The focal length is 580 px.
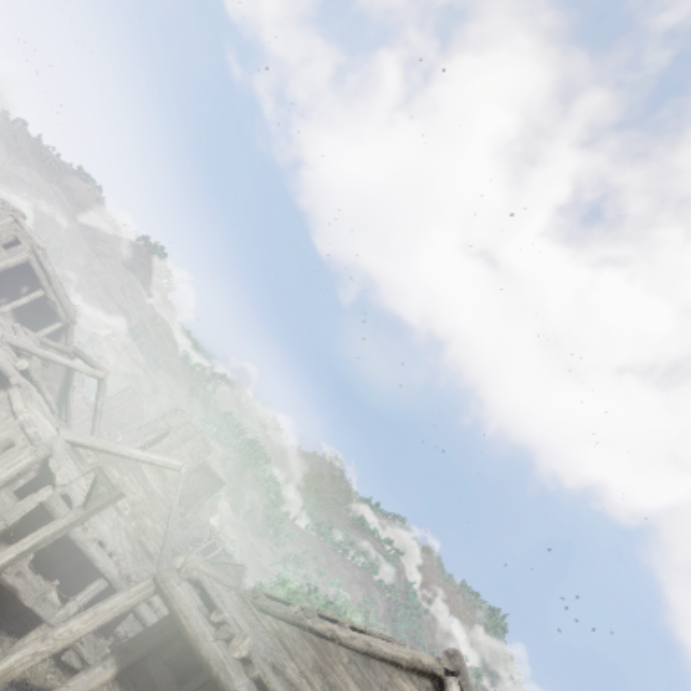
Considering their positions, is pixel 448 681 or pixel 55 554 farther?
pixel 55 554

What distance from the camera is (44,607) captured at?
17.9m

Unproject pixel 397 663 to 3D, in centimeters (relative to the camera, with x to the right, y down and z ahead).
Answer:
(106, 658, 1156)

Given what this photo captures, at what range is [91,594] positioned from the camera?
750 inches

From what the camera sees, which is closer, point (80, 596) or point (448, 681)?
point (448, 681)

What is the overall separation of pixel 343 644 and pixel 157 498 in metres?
13.0

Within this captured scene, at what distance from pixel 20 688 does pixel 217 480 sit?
27058 millimetres

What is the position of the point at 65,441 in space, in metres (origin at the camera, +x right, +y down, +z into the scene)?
(-9.58, 3.30, 19.30)

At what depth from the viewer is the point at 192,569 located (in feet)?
37.7

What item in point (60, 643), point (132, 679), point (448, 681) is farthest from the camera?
point (132, 679)

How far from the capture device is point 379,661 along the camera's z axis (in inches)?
463

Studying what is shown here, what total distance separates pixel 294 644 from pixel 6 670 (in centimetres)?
558

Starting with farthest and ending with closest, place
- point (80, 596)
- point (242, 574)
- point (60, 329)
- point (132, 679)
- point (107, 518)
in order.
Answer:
point (242, 574)
point (60, 329)
point (107, 518)
point (80, 596)
point (132, 679)

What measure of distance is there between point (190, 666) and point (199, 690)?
2425mm

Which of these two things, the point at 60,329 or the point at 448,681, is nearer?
the point at 448,681

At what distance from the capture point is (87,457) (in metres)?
20.2

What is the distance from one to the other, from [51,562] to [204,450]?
65.1 feet

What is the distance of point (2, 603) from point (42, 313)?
72.6ft

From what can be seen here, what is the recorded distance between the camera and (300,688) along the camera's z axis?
36.4 feet

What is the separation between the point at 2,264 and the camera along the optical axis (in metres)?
33.0

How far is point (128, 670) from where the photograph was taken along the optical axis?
12033 mm

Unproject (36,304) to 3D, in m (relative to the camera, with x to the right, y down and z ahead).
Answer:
(-19.76, -2.56, 36.61)

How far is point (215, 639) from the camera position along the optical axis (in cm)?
1028
